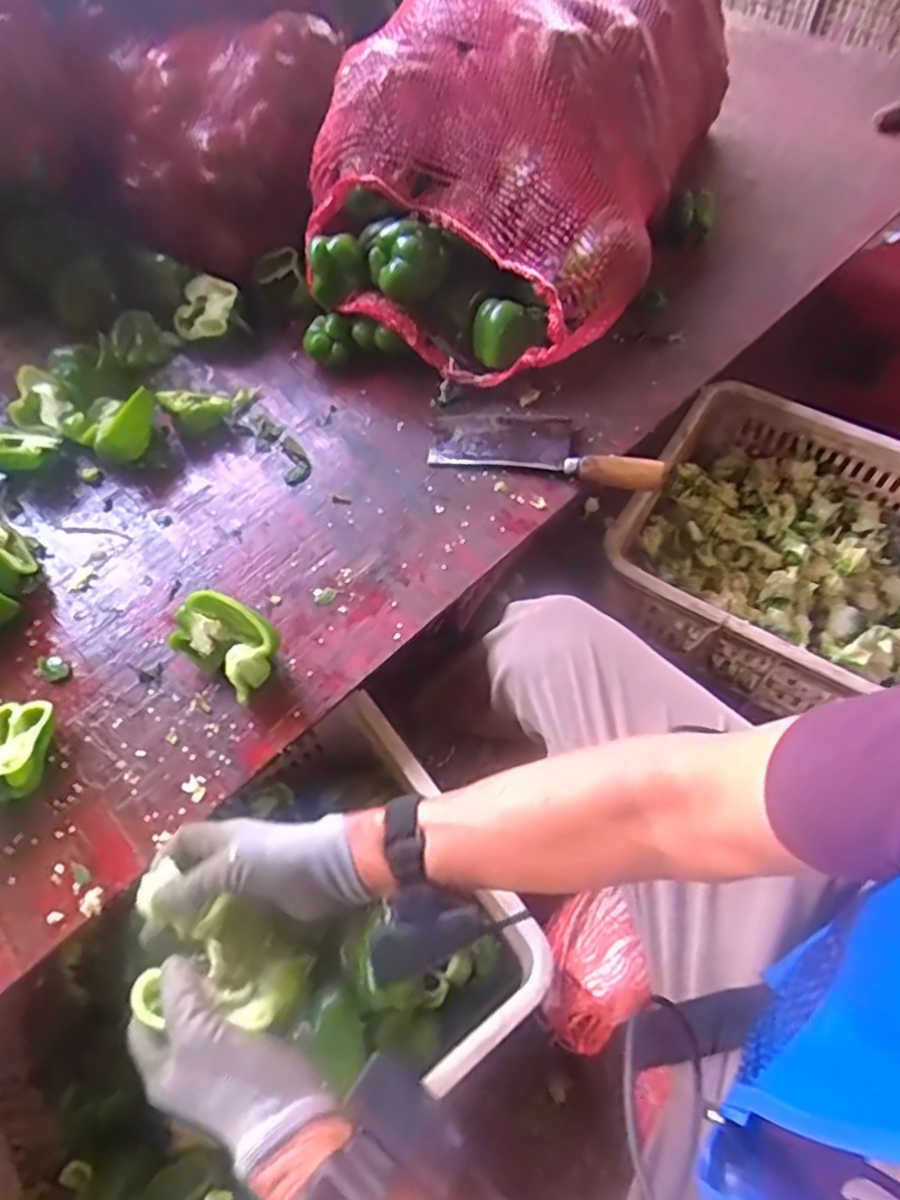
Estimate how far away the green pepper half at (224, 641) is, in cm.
60.8
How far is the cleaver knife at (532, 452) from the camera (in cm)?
75.5
